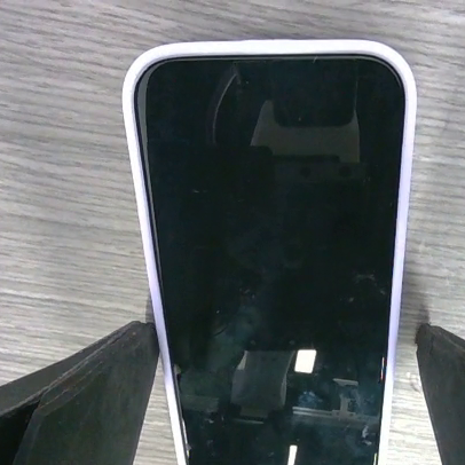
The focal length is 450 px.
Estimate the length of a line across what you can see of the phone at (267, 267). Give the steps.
Real size ≈ 7.8 cm
Edges: (147, 267), (402, 267)
Size in pixels = 402 − 147 = 255 px
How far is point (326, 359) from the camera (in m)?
0.149
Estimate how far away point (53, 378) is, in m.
0.093
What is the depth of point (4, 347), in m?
0.160
